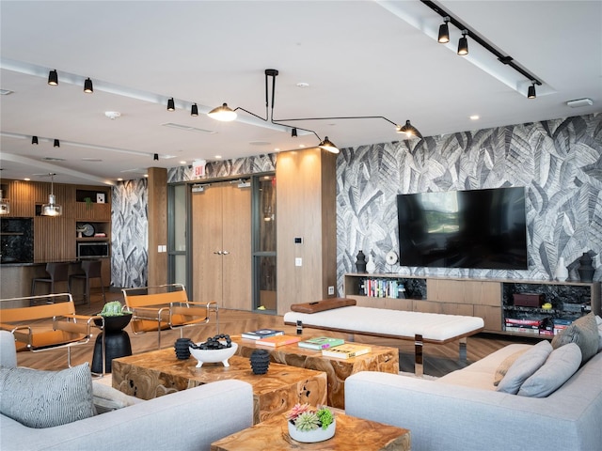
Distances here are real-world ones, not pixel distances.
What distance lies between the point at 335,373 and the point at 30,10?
3.21m

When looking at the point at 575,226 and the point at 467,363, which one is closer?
the point at 467,363

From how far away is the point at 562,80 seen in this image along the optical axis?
16.7 ft

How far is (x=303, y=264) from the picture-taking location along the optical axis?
869 cm

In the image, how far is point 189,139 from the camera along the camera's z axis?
7.95 metres

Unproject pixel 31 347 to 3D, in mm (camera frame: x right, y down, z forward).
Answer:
(-2289, 1035, 4559)

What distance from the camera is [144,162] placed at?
33.4ft

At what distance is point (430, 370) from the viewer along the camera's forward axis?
17.0ft

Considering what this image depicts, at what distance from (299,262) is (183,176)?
11.5ft

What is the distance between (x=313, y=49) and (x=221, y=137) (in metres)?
3.80

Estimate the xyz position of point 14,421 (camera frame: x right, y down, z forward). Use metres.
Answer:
(-1.02, 0.70, 1.90)

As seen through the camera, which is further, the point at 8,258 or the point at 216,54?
the point at 8,258

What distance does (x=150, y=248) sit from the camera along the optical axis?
10.9m

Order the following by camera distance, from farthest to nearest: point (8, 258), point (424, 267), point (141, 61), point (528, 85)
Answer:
point (8, 258) > point (424, 267) > point (528, 85) > point (141, 61)

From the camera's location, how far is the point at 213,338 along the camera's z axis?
3.83 m

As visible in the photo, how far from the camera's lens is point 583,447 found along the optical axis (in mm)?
2062

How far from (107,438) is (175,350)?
86.1 inches

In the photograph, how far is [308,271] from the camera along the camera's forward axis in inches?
339

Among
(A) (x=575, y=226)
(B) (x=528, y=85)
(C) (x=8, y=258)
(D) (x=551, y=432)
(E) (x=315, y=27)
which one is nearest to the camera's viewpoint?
(D) (x=551, y=432)

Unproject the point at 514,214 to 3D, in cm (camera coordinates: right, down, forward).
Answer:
(278, -14, 696)

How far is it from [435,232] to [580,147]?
2.14 metres

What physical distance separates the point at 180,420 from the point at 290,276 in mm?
6771
